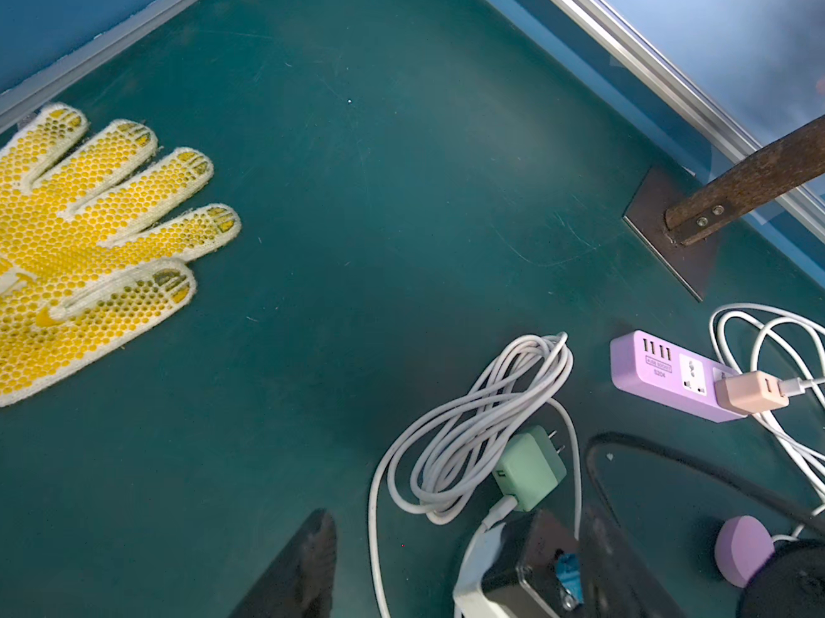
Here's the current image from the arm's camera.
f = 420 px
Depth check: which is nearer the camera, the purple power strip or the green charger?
In the comparison between the purple power strip and the green charger, the closer to the camera is the green charger.
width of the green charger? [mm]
The green charger is roughly 48mm across.
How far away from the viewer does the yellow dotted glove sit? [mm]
The yellow dotted glove appears at a camera distance of 229mm.
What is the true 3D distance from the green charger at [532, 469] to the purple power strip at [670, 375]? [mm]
The estimated distance from the purple power strip to the green charger is 181mm.
